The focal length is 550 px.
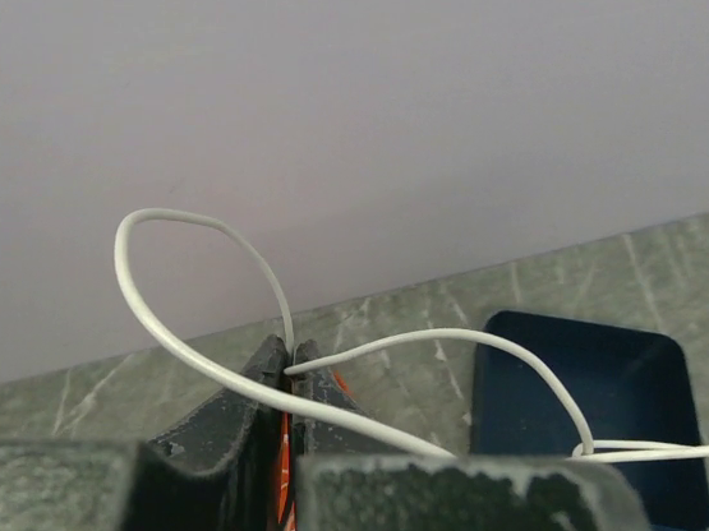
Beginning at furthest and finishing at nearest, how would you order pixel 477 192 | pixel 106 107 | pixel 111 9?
pixel 477 192 → pixel 106 107 → pixel 111 9

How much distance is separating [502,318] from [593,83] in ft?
0.742

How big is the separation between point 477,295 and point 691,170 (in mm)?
268

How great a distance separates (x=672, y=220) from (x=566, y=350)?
0.827 feet

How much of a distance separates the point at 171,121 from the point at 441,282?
36.6 cm

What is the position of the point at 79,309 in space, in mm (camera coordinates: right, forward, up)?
(-261, 505, -42)

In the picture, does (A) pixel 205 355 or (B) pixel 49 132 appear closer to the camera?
(B) pixel 49 132

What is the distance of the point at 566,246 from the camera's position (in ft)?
2.215

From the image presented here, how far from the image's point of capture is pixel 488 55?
1.375 feet

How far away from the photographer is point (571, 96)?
1.575 feet

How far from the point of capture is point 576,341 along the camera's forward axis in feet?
1.878

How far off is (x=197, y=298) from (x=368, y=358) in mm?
188

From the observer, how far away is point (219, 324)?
58.9cm

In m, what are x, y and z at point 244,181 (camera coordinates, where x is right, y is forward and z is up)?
(-0.090, 0.445, 0.068)

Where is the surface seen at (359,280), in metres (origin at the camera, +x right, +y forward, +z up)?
(0.005, 0.604, -0.016)

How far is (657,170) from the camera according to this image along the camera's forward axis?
1.990 feet

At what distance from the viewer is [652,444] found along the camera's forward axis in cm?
53.0

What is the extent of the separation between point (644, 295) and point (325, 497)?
68.8cm

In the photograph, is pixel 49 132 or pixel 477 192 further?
pixel 477 192

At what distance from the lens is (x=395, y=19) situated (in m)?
0.372

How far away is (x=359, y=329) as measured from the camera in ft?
1.977

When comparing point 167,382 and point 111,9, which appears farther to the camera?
point 167,382

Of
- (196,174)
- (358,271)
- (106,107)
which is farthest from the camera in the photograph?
(358,271)
